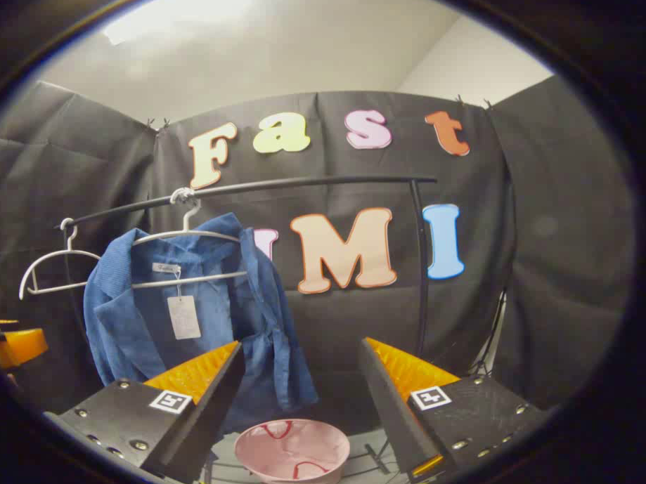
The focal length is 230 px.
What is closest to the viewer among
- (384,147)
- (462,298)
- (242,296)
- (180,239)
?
(180,239)

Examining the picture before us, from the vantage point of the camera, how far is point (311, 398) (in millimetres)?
504

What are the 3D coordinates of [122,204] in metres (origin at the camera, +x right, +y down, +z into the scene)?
(-0.894, -0.208, 0.694)

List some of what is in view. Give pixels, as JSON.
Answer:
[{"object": "pink hamper", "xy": [293, 454]}]

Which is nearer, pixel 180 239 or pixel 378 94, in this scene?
pixel 180 239

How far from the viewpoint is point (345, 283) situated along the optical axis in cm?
77.4

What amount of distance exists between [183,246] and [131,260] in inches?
5.32

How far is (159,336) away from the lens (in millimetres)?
280

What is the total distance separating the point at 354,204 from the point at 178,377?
770 mm

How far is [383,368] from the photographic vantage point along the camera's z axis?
99 millimetres

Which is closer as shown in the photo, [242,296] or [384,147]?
[242,296]

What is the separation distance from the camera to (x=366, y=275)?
76.6cm

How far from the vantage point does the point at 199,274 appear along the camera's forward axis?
1.280 ft

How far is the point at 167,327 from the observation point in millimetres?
305

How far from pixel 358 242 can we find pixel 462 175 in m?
0.542

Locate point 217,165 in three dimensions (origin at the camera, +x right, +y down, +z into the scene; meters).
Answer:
(-0.462, -0.397, 0.869)

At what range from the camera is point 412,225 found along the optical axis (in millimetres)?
762

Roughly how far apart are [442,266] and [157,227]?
1.221 metres
